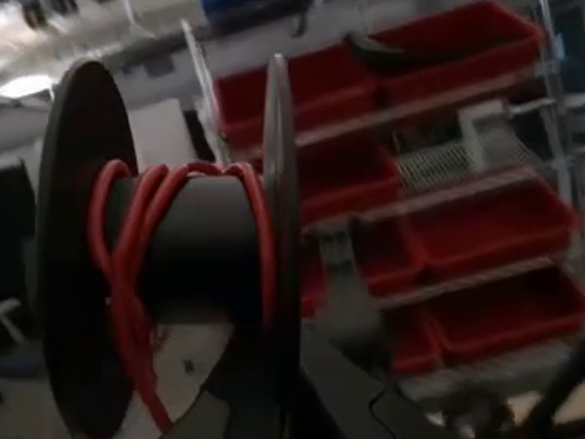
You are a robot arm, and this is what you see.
* **the surface at (360, 111) observed depth (m):** 2.0
* **distance from the black spool at (160, 251) to the surface at (544, 296) (m):** 2.3
